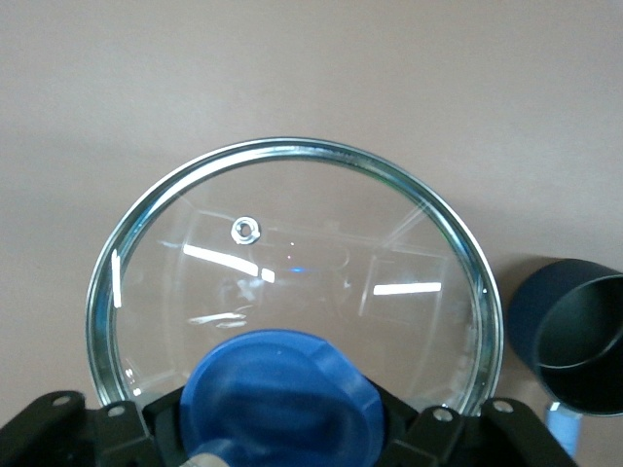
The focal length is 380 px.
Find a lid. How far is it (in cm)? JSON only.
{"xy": [308, 235], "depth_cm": 45.0}
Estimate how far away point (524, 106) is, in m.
0.45
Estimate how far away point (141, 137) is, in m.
0.46
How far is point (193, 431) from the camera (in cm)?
9.2
